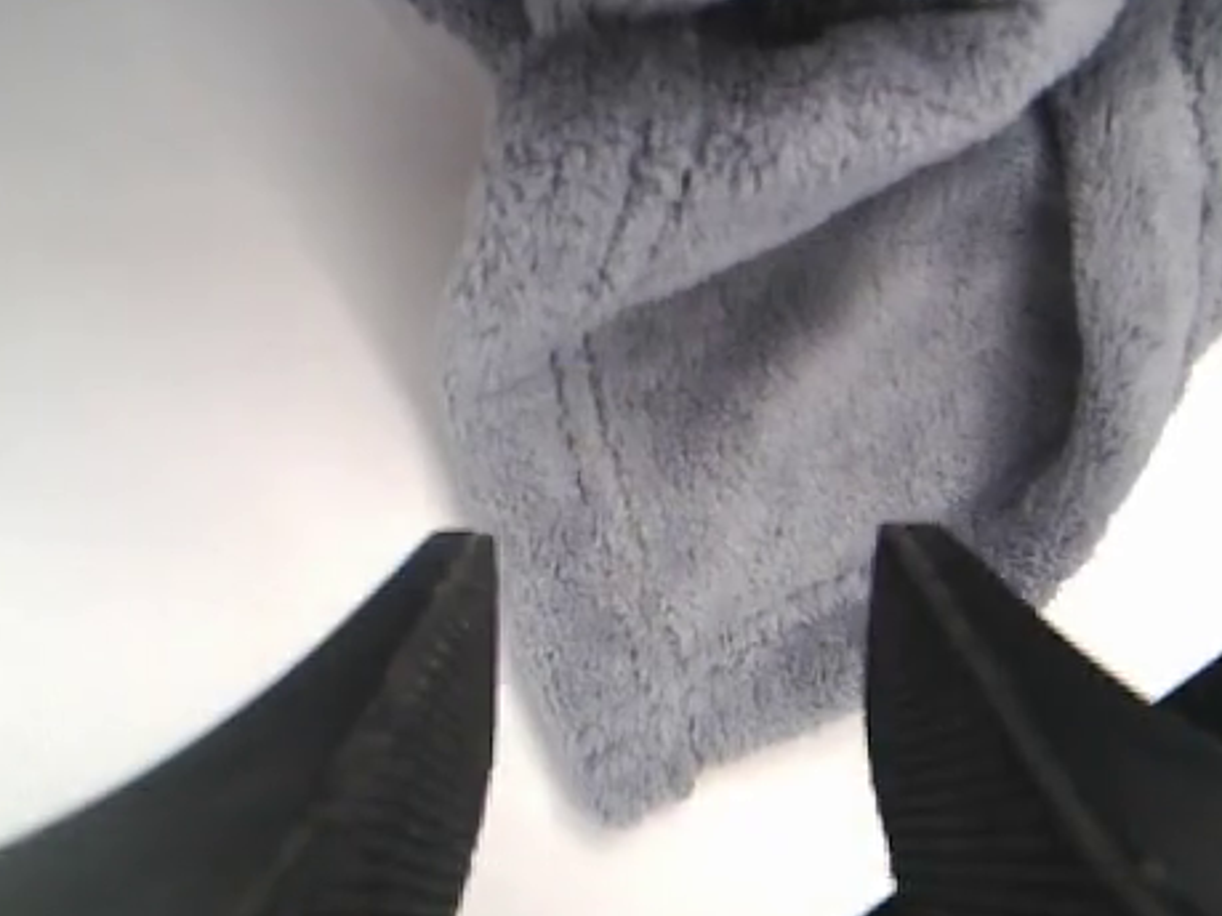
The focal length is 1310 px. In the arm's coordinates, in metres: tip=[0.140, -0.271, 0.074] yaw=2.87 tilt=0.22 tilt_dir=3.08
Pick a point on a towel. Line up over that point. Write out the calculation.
Towel: at (813, 334)
Where the gripper would land: (575, 382)
Error right in the picture ~ 0.036 m
Error up in the picture ~ 0.006 m
Picture right, in the arm's axes = (cos(yaw), sin(yaw)) = (cos(2.87), sin(2.87)) = (-0.963, 0.268)
Picture up, in the arm's axes = (-sin(yaw), cos(yaw)) = (-0.268, -0.963)
Move = error right * picture right + error up * picture up = 0.036 * (-0.963, 0.268) + 0.006 * (-0.268, -0.963) = (-0.036, 0.004) m
Goal = tip + move = (0.140, -0.271) + (-0.036, 0.004) = (0.104, -0.267) m
Distance to move = sqrt((-0.036)**2 + 0.004**2) = 0.036 m
Lined up already (within 0.02 m)? 0.036 >= 0.02, so no
